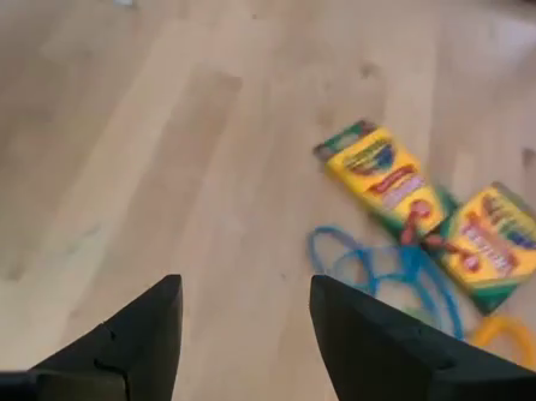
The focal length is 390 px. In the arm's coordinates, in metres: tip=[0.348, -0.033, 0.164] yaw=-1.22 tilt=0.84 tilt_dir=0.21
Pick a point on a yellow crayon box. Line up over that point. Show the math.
Yellow crayon box: pixel (501, 240)
Going straight down, the gripper lands at: (188, 365)
Offset right in the picture ≈ 0.252 m
Offset up in the picture ≈ 0.098 m
Picture right, in the arm's axes = (cos(yaw), sin(yaw)) = (cos(-1.22), sin(-1.22)) = (0.344, -0.939)
Picture up, in the arm's axes = (-sin(yaw), cos(yaw)) = (0.939, 0.344)
Move = offset right · picture right + offset up · picture up = 0.252 · (0.344, -0.939) + 0.098 · (0.939, 0.344) = (0.179, -0.203) m
Target = tip + move = (0.348, -0.033) + (0.179, -0.203) = (0.527, -0.236) m
Distance to move = √(0.179² + (-0.203)²) = 0.271 m
Already lined up (within 0.02 m)? 0.271 ≥ 0.02, so no
